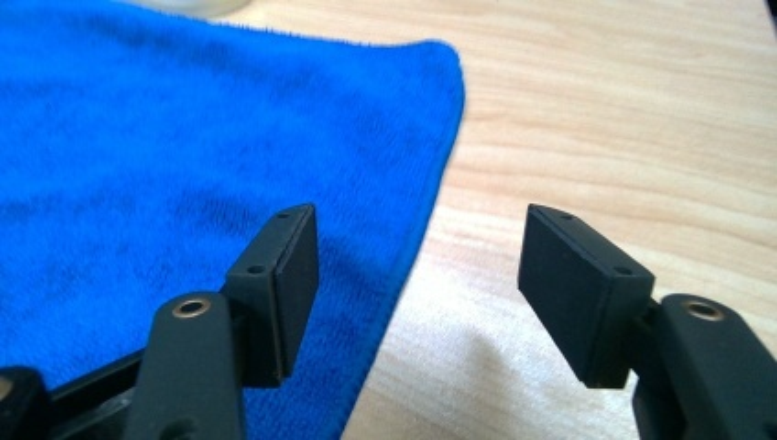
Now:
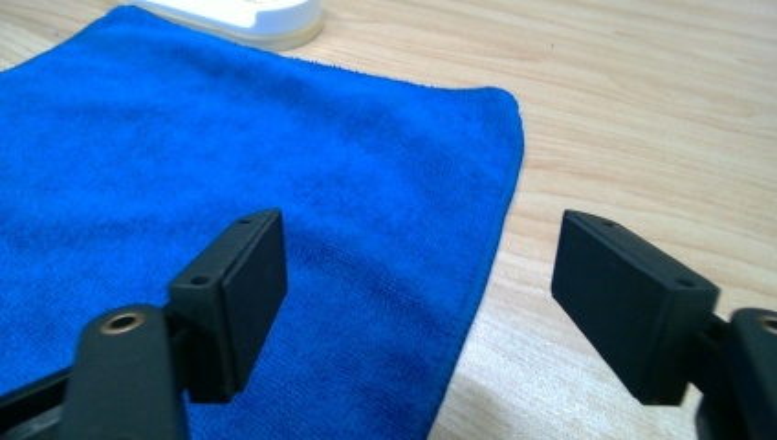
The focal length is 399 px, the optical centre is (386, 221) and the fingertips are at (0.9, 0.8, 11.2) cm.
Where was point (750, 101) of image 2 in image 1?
[697, 42]
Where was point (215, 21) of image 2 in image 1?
out of view
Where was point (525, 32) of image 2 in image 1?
out of view
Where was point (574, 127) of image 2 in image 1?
[518, 77]
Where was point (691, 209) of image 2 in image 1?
[637, 151]
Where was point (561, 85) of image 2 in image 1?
[506, 36]
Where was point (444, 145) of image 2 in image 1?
[378, 101]
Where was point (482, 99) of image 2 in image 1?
[422, 54]
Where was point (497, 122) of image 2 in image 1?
[436, 76]
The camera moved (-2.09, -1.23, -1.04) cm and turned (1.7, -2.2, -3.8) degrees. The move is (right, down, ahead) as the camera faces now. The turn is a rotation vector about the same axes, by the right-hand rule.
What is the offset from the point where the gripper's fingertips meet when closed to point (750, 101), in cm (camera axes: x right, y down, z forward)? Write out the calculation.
Match in image 1: (697, 42)
Lens distortion: small
With the camera's turn undone = (697, 42) rotated by (-1.7, 2.2, 3.8) degrees = (730, 72)
Shift in y = 72 - 101 = -29 px
Pixels from centre = 72 - 221 = -149 px
Depth = (focal length * move down - pixels from centre * move ahead) / shift = (399 * (-1.23) - (-149) * (-1.04)) / (-29) = (-490.77 - 154.96) / (-29) = -645.73 / (-29) = 22.3 cm
Right of the camera ~ 20.5 cm
Down from the camera ~ -6.7 cm
From the fingertips = (right, down, depth) - fingertips = (20.5, -6.7, 22.3) - (0.9, 0.8, 11.2) = (19.6, -7.5, 11.1) cm
Between the fingers? no
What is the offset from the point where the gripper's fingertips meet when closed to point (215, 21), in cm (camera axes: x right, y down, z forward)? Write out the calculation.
Match in image 1: out of view, so can't triangulate
Estimated depth ~ 25.7 cm
Right of the camera ~ -11.2 cm
Down from the camera ~ -13.0 cm
From the fingertips = (right, down, depth) - fingertips = (-11.2, -13.0, 25.7) - (0.9, 0.8, 11.2) = (-12.1, -13.8, 14.5) cm
Between the fingers? no
